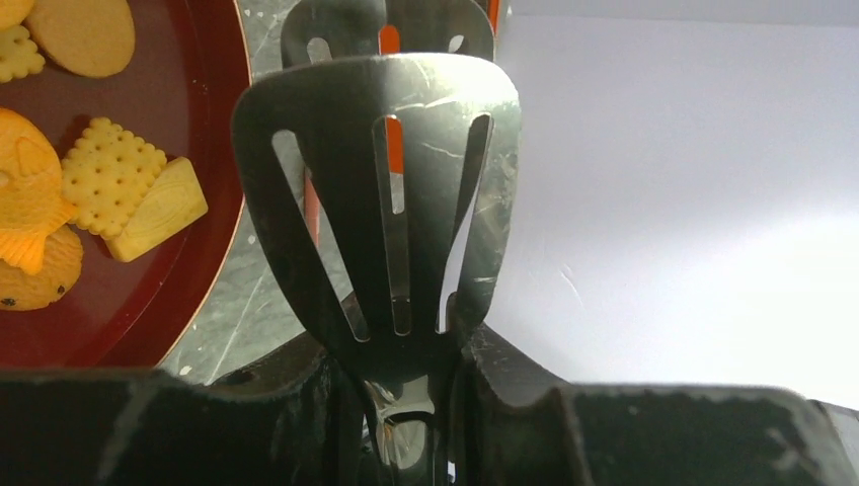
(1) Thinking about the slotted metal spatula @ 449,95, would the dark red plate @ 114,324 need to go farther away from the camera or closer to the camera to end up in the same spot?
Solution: closer
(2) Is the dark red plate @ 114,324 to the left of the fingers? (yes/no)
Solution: yes
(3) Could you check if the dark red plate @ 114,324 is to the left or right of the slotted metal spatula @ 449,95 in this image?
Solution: left
